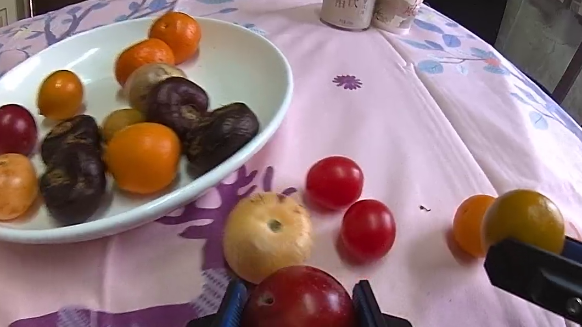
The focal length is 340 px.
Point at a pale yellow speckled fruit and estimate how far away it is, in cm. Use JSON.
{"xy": [267, 236], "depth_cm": 13.7}
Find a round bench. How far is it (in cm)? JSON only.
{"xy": [440, 131], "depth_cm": 25.2}
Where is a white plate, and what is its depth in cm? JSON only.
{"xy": [242, 66], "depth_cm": 24.6}
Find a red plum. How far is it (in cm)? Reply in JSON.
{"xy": [300, 321], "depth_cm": 10.0}
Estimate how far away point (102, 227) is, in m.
0.121
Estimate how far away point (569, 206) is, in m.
0.214
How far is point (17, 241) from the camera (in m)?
0.110
